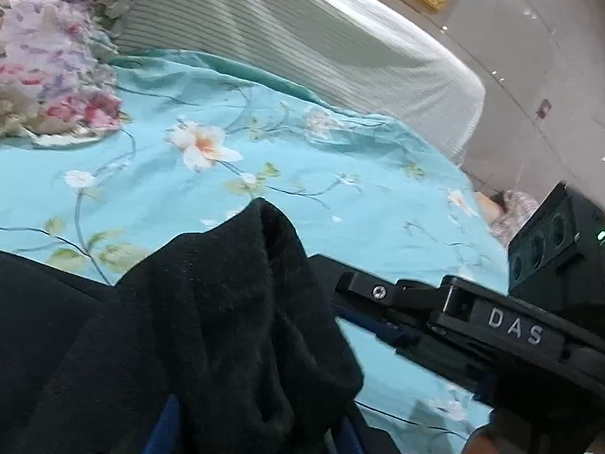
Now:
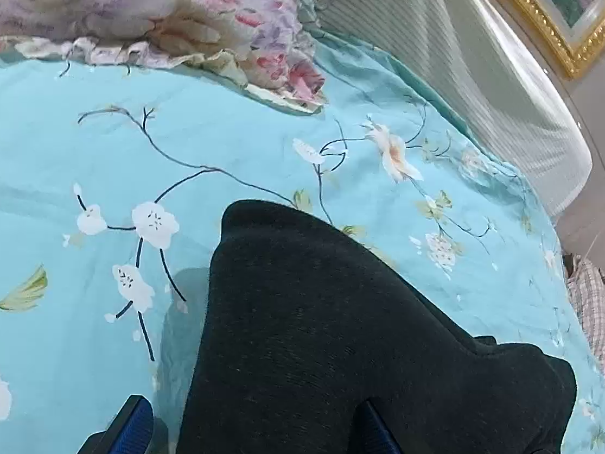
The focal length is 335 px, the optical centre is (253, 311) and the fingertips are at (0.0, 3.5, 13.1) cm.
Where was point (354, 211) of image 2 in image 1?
[117, 217]
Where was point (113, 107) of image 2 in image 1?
out of view
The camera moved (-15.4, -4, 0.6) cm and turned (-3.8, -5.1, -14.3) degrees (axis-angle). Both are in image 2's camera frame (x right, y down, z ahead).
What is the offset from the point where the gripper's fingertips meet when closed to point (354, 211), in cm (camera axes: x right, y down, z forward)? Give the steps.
Match in image 1: (117, 217)
Lens distortion: too large to triangulate
Estimated depth: about 26.3 cm
Right of the camera: about 8.4 cm
Down from the camera: about -8.4 cm
Offset = (right, down, depth) - fingertips = (8.4, -8.4, 26.3) - (0.0, 3.5, 13.1) = (8.4, -11.9, 13.2) cm
Between the fingers? no
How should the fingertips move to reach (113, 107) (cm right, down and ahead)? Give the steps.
Match in image 1: out of view, so can't triangulate
Estimated depth: about 20.0 cm
Right of the camera: about -10.4 cm
Down from the camera: about -15.3 cm
Offset = (right, down, depth) - fingertips = (-10.4, -15.3, 20.0) - (0.0, 3.5, 13.1) = (-10.4, -18.8, 6.9) cm
Between the fingers? no
